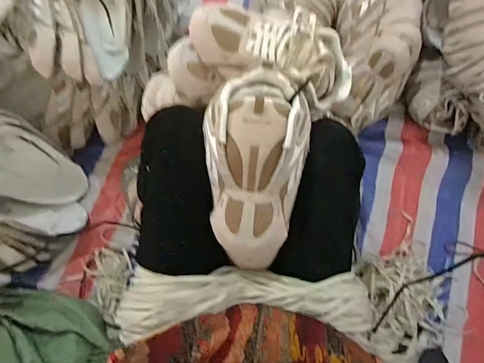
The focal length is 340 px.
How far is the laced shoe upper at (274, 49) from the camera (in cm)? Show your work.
Edges: (192, 14), (351, 78)
Real size ≈ 26.0 cm
Size in the image = sqrt((351 - 192)^2 + (78 - 14)^2) = 171 px
Depth = focal length * real size / size in the image = 340 * 26.0 / 171 = 51.7 cm
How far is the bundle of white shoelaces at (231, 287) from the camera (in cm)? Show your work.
Edges: (116, 310), (368, 296)
Real size ≈ 35.7 cm
Size in the image = sqrt((368 - 116)^2 + (310 - 296)^2) = 252 px
Depth = focal length * real size / size in the image = 340 * 35.7 / 252 = 48.2 cm
